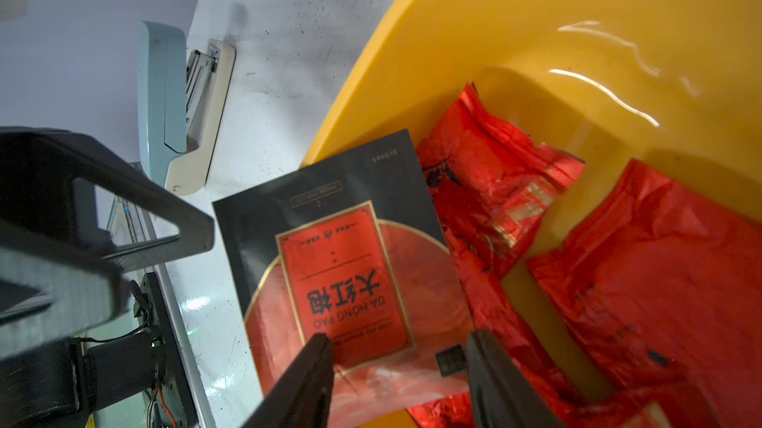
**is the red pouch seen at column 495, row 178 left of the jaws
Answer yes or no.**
no

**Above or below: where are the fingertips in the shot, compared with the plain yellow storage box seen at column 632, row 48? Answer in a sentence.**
The fingertips appear below the plain yellow storage box seen at column 632, row 48 in the shot.

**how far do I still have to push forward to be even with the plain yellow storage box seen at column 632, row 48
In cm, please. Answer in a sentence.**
The axial distance from the jaws to the plain yellow storage box seen at column 632, row 48 is 3.8 cm.

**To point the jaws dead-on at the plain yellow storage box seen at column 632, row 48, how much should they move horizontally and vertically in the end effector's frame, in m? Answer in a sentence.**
Aligning the claw with the plain yellow storage box seen at column 632, row 48 in gripper coordinates takes 0.075 m right and 0.084 m up.

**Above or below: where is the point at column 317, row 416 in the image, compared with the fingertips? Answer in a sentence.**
In the image, the point at column 317, row 416 is below the fingertips.

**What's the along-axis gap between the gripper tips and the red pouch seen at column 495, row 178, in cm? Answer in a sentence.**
Along the gripper's pointing direction, the red pouch seen at column 495, row 178 lies ahead of the fingertips by 3.4 cm.

